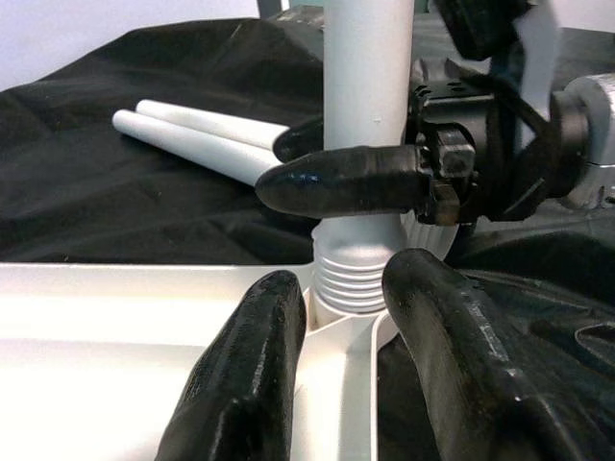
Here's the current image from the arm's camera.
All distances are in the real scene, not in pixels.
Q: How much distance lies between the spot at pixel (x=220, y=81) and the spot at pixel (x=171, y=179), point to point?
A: ~17.6 cm
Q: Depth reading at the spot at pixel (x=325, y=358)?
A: ~18.6 cm
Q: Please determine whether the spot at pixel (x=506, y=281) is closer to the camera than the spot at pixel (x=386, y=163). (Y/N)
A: N
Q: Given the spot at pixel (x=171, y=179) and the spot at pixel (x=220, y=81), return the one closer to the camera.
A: the spot at pixel (x=171, y=179)
